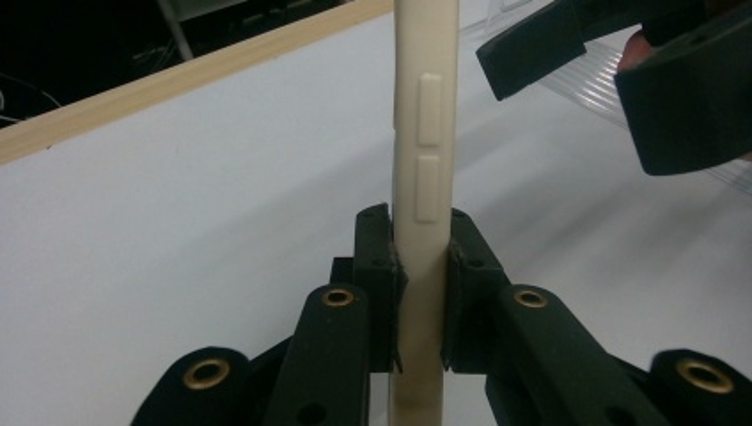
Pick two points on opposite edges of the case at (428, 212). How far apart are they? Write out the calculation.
Real size ≈ 1.2 cm
Opposite edges: (394, 212), (451, 213)
Size in the image = √((451 - 394)² + (213 - 212)²) = 57 px
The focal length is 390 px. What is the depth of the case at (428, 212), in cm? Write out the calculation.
Depth = focal length · real size / size in the image = 390 · 1.2 / 57 = 8.2 cm
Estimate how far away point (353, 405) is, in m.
0.049
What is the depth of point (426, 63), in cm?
7.8
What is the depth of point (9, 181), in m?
0.275
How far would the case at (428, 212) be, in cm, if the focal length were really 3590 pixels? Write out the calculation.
Depth = focal length · real size / size in the image = 3590 · 1.2 / 57 = 75.6 cm
